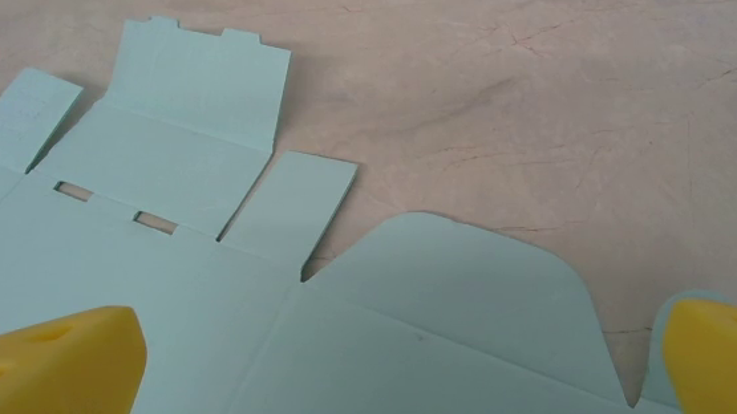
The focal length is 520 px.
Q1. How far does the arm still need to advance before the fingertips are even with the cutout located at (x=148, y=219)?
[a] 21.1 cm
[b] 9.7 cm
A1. b

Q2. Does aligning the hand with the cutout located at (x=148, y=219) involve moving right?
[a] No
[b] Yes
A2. a

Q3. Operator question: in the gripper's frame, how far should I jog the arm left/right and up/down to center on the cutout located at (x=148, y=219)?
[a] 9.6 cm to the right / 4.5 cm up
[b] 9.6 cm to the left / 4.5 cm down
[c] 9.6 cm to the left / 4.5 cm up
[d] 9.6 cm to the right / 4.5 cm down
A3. b

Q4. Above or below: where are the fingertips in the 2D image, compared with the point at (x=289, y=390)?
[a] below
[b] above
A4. b

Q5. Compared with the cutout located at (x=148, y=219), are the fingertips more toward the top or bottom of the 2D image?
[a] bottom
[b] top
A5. a

